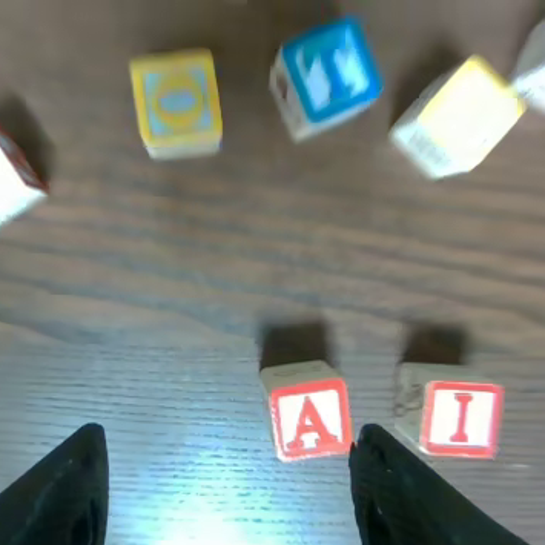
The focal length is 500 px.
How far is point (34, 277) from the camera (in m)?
0.210
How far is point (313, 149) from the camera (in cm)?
21.3
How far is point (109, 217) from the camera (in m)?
0.210
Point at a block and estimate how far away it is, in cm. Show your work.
Pixel: (326, 83)
Opposite edges: (275, 98), (372, 57)
Span in the image = √((372 - 275)² + (98 - 57)²) = 105 px
Physical span ≈ 3.9 cm
Depth = focal length × physical span / span in the image = 500 × 3.9 / 105 = 18.6 cm
